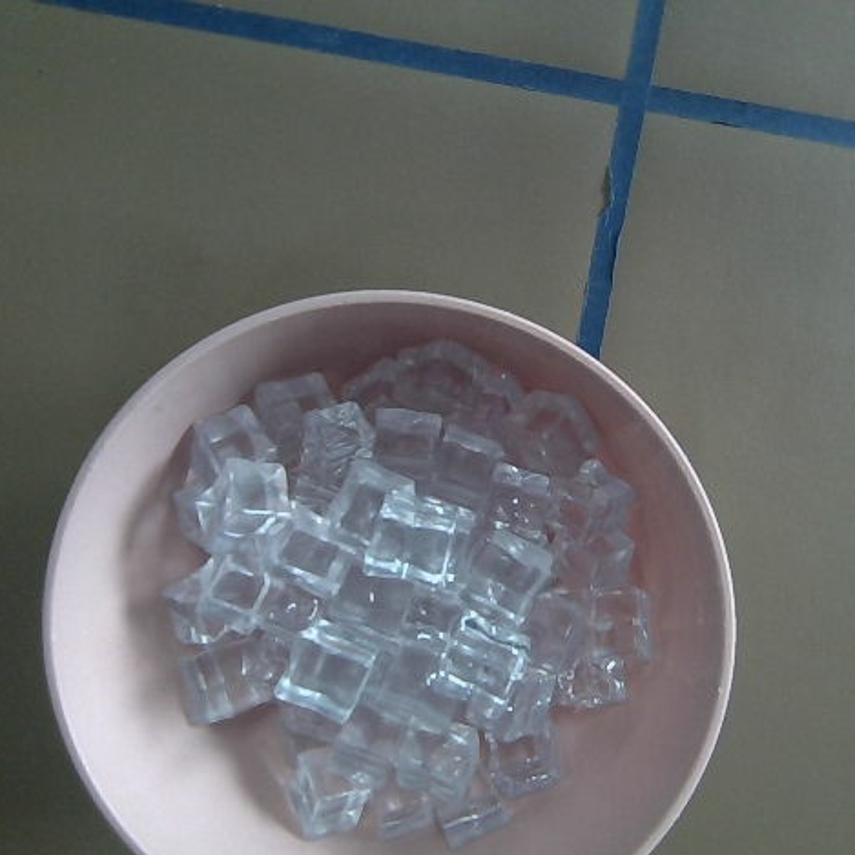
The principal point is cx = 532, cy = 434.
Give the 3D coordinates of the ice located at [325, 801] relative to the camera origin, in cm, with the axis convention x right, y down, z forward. (-7.3, 12.9, 29.6)
